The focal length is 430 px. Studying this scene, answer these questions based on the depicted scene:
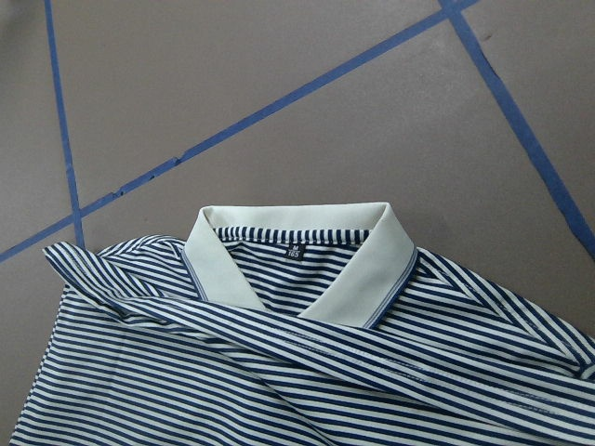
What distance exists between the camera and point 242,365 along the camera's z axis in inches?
12.45

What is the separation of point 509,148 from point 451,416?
0.594ft

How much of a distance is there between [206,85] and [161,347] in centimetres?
24.1

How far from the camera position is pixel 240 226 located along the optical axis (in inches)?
13.70

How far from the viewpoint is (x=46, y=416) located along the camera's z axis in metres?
0.36

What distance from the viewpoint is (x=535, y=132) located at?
0.29m

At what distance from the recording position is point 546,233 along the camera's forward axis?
27.4 centimetres

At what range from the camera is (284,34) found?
1.284ft

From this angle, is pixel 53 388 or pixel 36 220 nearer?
pixel 53 388

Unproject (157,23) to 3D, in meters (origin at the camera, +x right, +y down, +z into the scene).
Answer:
(-0.151, -0.212, 0.459)

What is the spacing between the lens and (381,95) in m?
0.34

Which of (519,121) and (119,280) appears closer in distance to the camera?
(519,121)

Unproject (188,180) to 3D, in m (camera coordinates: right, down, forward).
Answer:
(-0.101, -0.037, 0.392)

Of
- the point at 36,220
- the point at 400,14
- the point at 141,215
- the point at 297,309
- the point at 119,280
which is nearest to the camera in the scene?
the point at 297,309

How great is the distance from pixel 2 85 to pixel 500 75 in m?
0.57

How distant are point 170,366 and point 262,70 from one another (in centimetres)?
26.8

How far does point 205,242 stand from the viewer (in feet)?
1.16

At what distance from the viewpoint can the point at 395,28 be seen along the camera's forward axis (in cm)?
35.1

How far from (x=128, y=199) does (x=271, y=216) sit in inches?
6.30

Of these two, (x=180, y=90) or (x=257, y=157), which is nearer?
(x=257, y=157)

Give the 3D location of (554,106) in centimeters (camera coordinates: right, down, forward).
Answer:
(17.3, -7.8, 29.1)

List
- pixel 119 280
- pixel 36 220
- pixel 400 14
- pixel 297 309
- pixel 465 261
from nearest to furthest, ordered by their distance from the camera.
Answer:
pixel 465 261
pixel 297 309
pixel 400 14
pixel 119 280
pixel 36 220

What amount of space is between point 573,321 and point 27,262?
0.48 meters
